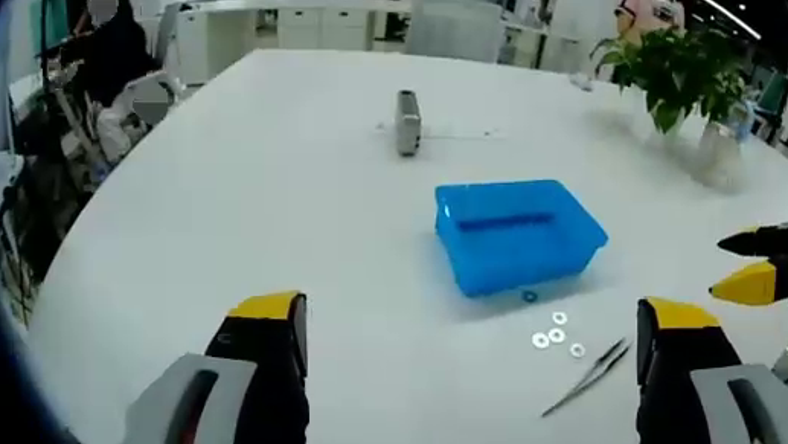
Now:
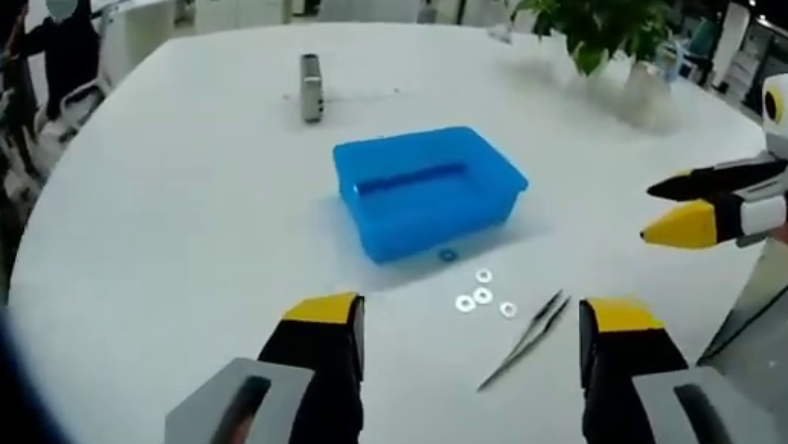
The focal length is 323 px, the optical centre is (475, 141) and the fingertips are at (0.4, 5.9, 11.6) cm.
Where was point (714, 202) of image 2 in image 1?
[775, 263]
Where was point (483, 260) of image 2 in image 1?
[561, 303]
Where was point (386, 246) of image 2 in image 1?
[478, 283]
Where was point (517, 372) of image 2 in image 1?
[578, 404]
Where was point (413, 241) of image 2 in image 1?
[501, 281]
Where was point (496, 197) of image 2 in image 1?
[577, 249]
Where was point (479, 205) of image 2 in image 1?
[562, 255]
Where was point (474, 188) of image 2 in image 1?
[559, 238]
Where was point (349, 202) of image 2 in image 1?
[446, 240]
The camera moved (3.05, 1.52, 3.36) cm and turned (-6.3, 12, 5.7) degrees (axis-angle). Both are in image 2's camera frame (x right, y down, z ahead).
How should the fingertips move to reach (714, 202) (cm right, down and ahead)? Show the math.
In image 1: (775, 263)
Lens distortion: too large to triangulate
Depth ≈ 14.7 cm
Right of the camera ≈ 13.7 cm
Down from the camera ≈ 3.5 cm
Offset = (right, down, depth) - fingertips = (13.7, 3.5, 14.7) - (0.4, 5.9, 11.6) = (13.3, -2.4, 3.1) cm
Would closing now pinch that exact spot? no
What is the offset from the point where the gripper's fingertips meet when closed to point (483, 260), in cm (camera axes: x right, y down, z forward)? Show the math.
In image 1: (561, 303)
Lens distortion: too large to triangulate
Depth ≈ 29.6 cm
Right of the camera ≈ 0.8 cm
Down from the camera ≈ 11.3 cm
Offset = (right, down, depth) - fingertips = (0.8, 11.3, 29.6) - (0.4, 5.9, 11.6) = (0.4, 5.4, 18.0) cm
Would closing now pinch that exact spot? no
